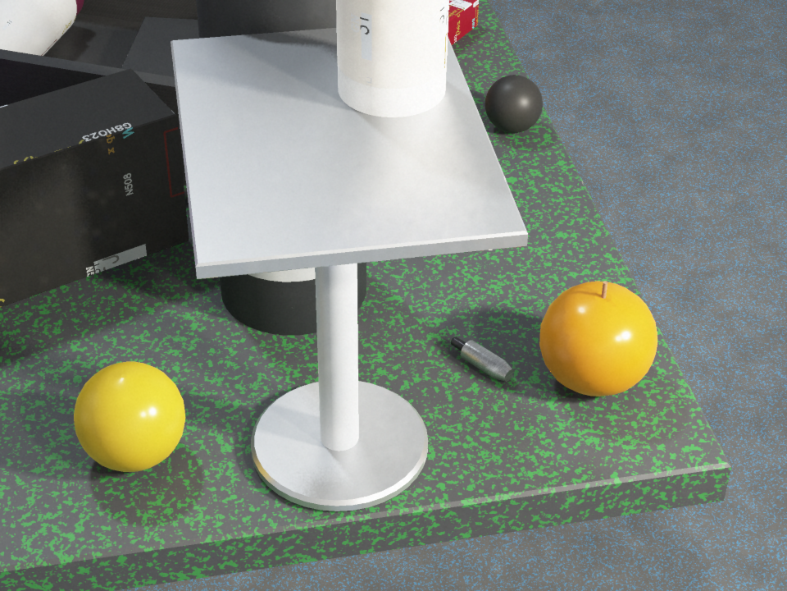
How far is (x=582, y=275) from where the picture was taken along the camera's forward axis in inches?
35.26

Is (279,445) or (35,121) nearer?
(279,445)

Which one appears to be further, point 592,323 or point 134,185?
point 134,185

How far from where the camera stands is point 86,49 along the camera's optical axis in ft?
3.596

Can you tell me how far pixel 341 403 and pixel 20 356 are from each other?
0.207m

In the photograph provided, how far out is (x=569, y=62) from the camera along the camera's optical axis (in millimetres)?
2444

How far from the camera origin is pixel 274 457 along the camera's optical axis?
2.501 ft

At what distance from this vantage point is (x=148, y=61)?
1021 millimetres

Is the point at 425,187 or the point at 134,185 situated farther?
the point at 134,185

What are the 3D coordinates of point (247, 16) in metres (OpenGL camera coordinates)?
(-0.072, 0.137, -0.721)

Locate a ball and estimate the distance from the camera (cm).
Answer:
[513, 103], 99.0 cm

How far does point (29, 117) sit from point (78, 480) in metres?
0.227

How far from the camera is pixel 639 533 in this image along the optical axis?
1642mm

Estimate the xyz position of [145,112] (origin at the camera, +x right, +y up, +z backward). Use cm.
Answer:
(-14.6, 10.8, -86.1)

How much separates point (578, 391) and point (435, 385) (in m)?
0.080

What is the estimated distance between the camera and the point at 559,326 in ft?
2.573

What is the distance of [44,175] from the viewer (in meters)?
0.832

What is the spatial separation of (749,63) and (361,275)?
174.4 centimetres
